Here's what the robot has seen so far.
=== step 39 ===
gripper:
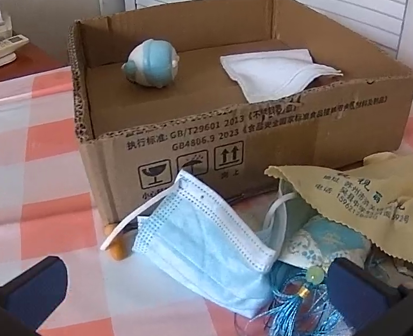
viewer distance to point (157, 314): 0.218 m
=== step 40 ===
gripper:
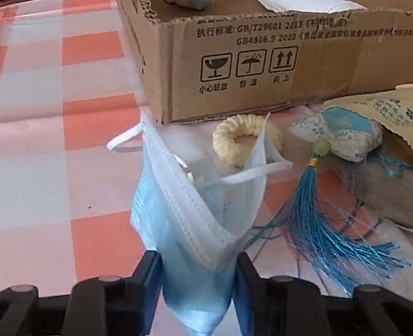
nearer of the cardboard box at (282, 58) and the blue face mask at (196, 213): the blue face mask
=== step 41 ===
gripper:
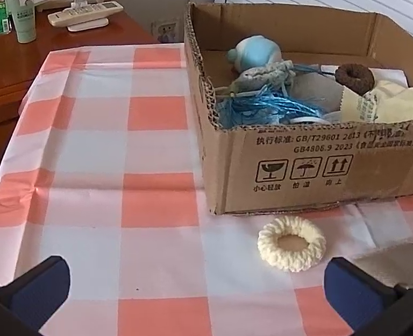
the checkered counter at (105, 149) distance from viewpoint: 0.330 m
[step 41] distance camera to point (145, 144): 0.339 m
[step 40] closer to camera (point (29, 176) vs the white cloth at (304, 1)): point (29, 176)
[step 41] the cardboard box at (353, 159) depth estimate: 0.262 m
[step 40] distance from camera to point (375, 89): 0.308 m
